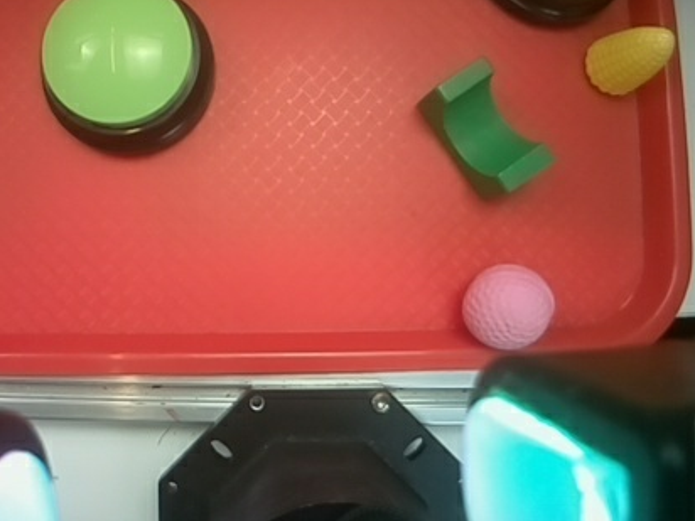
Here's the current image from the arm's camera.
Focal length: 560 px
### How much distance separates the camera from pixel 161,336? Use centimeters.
29.1 centimeters

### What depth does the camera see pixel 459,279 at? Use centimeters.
31.7 centimeters

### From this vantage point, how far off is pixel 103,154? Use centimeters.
29.0 centimeters

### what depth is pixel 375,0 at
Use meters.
0.314 meters

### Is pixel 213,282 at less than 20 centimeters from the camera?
No

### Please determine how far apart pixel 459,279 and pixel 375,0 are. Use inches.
6.5 inches

